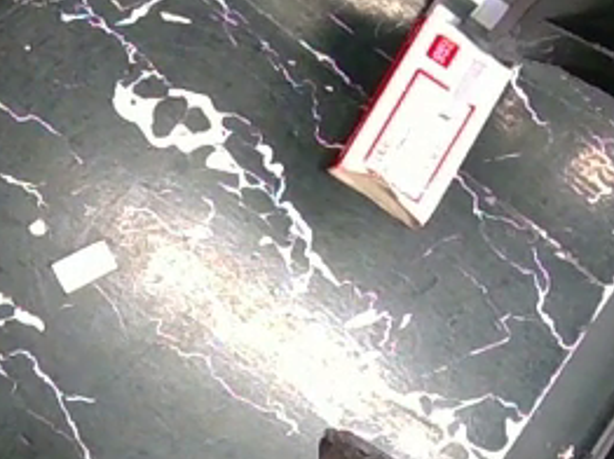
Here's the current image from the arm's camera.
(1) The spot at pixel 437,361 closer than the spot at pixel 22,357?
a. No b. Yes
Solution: a.
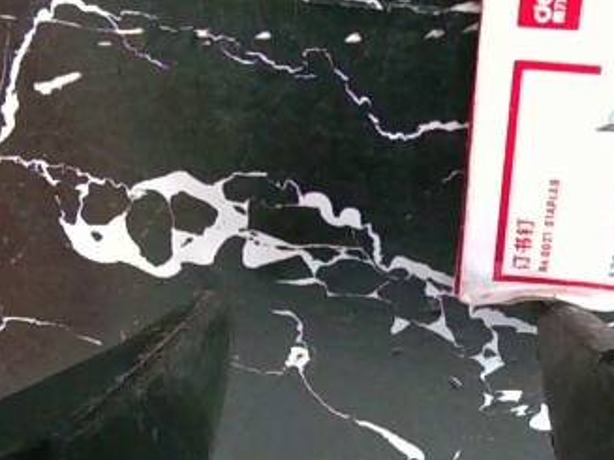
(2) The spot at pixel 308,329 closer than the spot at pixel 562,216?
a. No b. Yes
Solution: a.
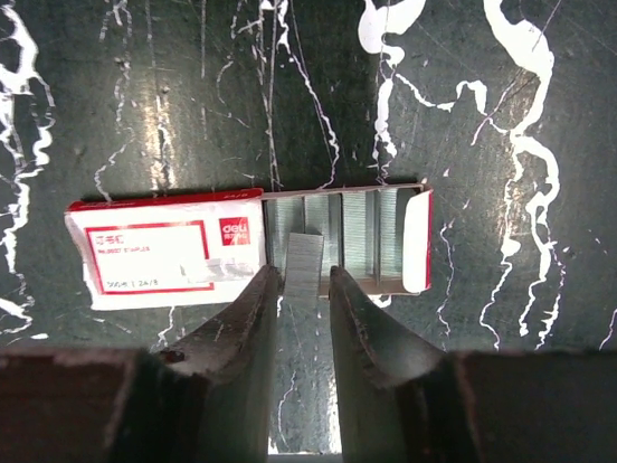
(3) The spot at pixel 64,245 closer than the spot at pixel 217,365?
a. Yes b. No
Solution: b.
